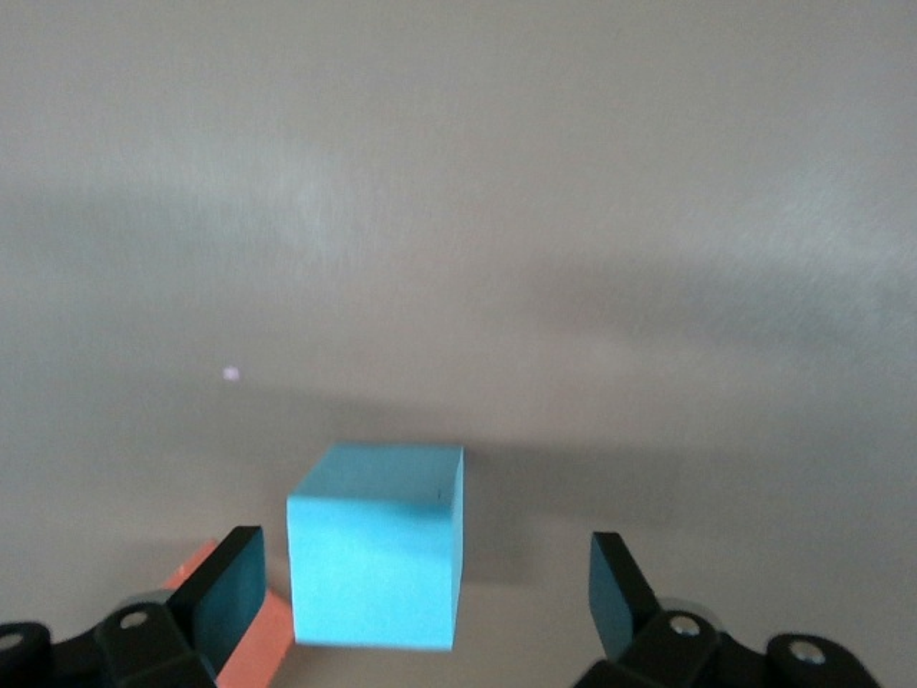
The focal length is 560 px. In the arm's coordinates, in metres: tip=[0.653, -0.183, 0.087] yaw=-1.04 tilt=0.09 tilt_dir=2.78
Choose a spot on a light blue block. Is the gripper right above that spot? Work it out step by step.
Light blue block: at (377, 545)
Spot straight below the gripper: (442, 505)
Error right in the image ≈ -0.024 m
Error up in the image ≈ -0.016 m
Image right, in the arm's axes = (cos(yaw), sin(yaw)) = (cos(-1.04), sin(-1.04)) = (0.506, -0.862)
Image up, in the arm's axes = (-sin(yaw), cos(yaw)) = (0.862, 0.506)
Move = error right × image right + error up × image up = -0.024 × (0.506, -0.862) + (-0.016) × (0.862, 0.506) = (-0.026, 0.013) m
Goal = tip + move = (0.653, -0.183) + (-0.026, 0.013) = (0.627, -0.170) m
Length of the move = √((-0.026)² + 0.013²) = 0.029 m
Lined up (within 0.02 m)? 0.029 ≥ 0.02, so no
